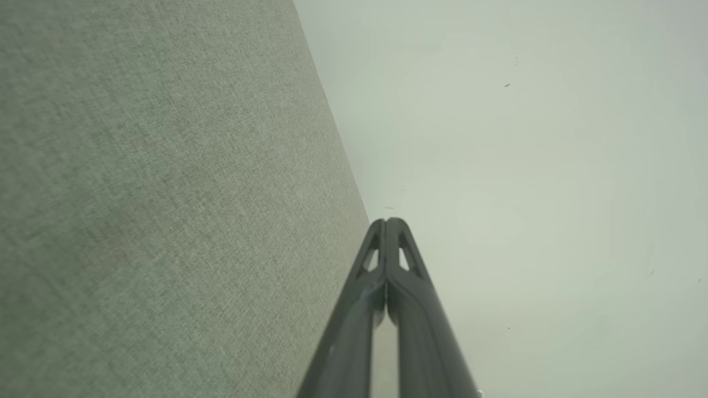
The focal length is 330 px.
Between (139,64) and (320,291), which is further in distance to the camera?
(320,291)

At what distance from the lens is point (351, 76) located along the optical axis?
52.5cm

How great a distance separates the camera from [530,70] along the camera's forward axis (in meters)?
0.454

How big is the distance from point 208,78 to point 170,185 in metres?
0.081

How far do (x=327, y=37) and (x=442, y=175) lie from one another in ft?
0.937

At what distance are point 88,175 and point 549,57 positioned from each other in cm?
52.8

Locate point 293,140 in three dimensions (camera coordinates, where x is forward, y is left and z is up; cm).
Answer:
(31.6, 5.7, 5.5)

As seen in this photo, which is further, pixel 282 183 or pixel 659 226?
pixel 659 226

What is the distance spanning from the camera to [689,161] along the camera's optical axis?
440 millimetres

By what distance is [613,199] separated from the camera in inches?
19.42

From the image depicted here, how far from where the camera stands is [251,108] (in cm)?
25.4

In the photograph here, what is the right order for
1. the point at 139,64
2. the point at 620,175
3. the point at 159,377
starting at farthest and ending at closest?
the point at 620,175 → the point at 139,64 → the point at 159,377

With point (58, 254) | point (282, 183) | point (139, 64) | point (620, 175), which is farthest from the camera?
point (620, 175)

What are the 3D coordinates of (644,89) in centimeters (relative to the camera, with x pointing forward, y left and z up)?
(42.3, -41.5, 15.9)

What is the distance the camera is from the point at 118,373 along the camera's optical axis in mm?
127

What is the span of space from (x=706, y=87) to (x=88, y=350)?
69.3 cm

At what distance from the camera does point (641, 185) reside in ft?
1.551

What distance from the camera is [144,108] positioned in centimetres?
16.1

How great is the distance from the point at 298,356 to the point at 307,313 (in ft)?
0.113

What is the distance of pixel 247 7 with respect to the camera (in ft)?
0.927

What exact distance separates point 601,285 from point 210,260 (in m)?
0.679

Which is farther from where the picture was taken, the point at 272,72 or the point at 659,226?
the point at 659,226

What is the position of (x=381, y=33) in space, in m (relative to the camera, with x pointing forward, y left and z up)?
(0.493, -0.041, 0.248)
